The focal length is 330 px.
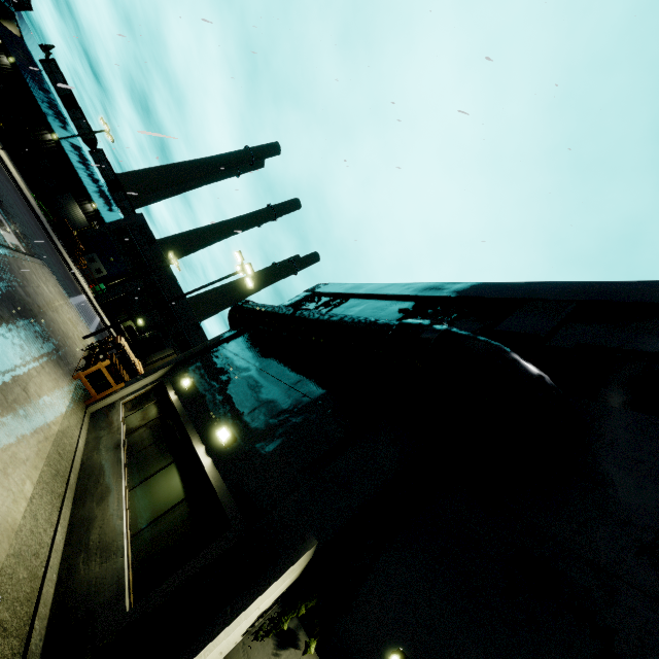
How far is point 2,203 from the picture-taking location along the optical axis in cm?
1927

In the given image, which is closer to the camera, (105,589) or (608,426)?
(608,426)

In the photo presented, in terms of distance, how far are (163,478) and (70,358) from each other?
30.4 ft

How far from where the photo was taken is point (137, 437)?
29.3ft

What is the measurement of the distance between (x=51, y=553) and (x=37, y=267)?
668 inches

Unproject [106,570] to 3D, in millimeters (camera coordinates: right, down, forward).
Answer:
(-3314, 3590, 4898)

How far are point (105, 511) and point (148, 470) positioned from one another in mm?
1112

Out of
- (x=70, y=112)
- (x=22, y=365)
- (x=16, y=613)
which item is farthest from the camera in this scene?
(x=70, y=112)

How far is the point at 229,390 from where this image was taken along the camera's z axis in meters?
9.33

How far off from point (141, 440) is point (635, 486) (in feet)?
32.1

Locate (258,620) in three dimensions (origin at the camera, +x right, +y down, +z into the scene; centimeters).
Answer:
(-75, 311, 353)

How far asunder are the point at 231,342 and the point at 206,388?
394cm

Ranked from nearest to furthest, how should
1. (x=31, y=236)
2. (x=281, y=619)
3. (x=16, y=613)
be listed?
1. (x=281, y=619)
2. (x=16, y=613)
3. (x=31, y=236)

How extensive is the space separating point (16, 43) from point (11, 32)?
1392 millimetres

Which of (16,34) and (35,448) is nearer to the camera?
(35,448)

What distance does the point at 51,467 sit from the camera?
7055mm

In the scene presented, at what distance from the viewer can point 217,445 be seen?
6.96 m

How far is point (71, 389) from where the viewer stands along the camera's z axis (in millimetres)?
10805

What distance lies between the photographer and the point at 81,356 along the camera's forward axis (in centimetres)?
1495

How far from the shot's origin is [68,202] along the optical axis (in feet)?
155

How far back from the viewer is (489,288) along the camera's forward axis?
8.88 m

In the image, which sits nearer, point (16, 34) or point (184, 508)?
point (184, 508)

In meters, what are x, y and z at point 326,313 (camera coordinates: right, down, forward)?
(-0.07, -0.41, 8.50)
